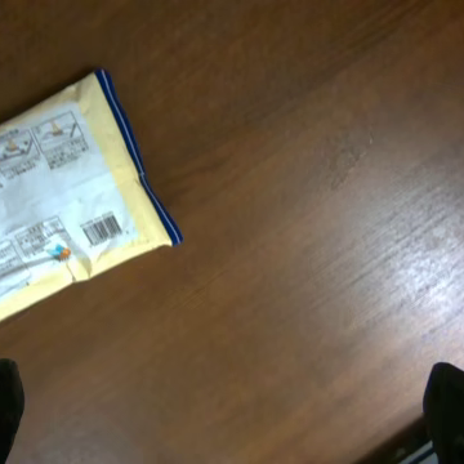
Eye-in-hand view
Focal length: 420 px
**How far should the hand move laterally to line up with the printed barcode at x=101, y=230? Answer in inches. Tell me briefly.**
3.5 inches to the left, roughly.

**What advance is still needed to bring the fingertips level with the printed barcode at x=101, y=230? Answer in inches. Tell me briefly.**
8.1 inches along the approach axis.

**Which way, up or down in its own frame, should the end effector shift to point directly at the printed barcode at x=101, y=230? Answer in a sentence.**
You'd move down.

